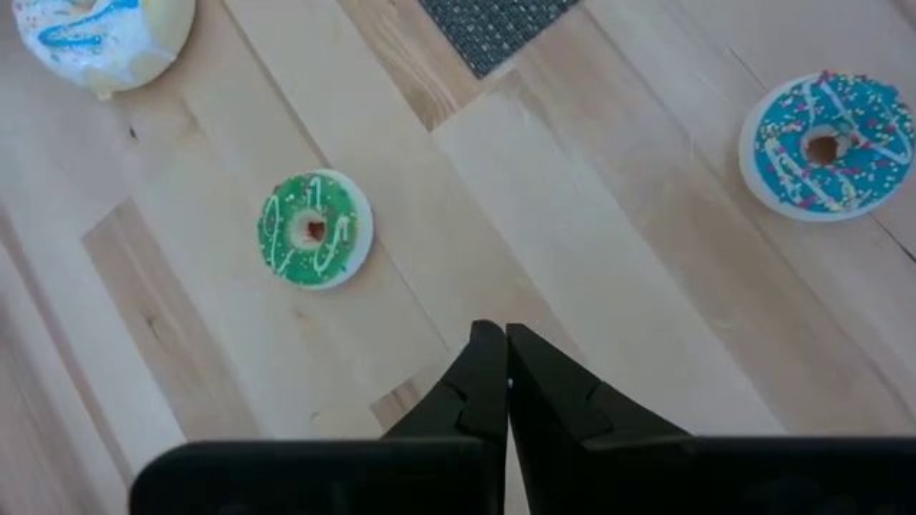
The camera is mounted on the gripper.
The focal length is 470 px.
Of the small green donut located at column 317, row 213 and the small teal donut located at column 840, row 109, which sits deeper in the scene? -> The small green donut
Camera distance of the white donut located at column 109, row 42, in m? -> Approx. 0.197m
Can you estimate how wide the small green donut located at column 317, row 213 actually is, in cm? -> Approx. 4.7cm
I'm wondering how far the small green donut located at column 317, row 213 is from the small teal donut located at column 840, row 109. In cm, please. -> Approx. 18.6cm
